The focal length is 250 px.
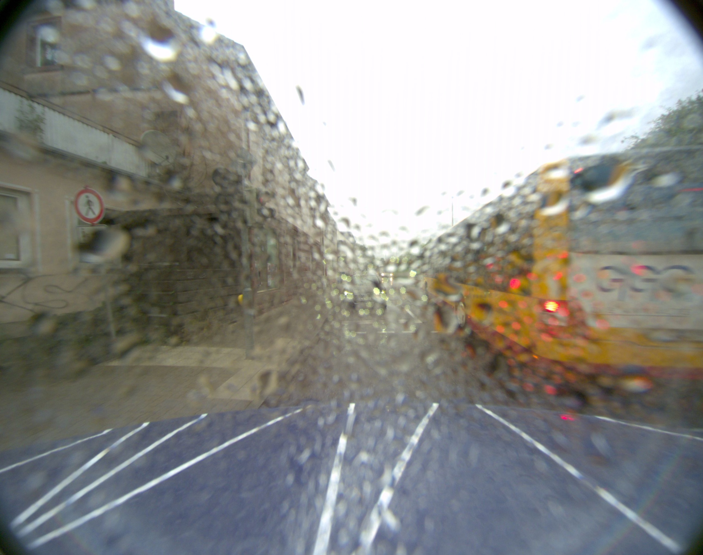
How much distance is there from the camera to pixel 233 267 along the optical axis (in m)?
6.93

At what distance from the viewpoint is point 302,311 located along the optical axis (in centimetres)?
970

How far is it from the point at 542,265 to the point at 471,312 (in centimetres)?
271

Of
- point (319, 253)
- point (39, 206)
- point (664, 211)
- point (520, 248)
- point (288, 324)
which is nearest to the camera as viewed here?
point (664, 211)

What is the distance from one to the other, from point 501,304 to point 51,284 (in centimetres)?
790

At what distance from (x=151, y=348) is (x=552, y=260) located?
271 inches

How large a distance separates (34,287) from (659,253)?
28.3ft

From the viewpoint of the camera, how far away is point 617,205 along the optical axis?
2.10m

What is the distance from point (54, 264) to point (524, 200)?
317 inches

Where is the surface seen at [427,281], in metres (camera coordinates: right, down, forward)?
(3.41, 0.08, 11.25)

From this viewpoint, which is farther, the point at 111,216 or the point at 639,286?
the point at 111,216

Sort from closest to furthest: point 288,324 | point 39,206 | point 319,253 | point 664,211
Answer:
point 664,211 < point 39,206 < point 288,324 < point 319,253

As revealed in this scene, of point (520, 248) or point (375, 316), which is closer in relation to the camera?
point (520, 248)

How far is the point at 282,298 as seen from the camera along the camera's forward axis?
10105 mm

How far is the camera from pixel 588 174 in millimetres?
2172

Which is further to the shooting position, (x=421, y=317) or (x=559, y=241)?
(x=421, y=317)

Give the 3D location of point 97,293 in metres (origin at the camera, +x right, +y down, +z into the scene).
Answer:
(-5.49, 0.29, 5.31)

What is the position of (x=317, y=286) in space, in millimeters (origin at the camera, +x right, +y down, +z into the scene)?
(-2479, 439, 17444)

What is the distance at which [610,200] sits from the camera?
2.13m

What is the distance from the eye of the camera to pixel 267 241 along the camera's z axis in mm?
9421

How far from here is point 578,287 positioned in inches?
87.3

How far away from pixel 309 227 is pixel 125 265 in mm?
10414

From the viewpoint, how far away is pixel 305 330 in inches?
272
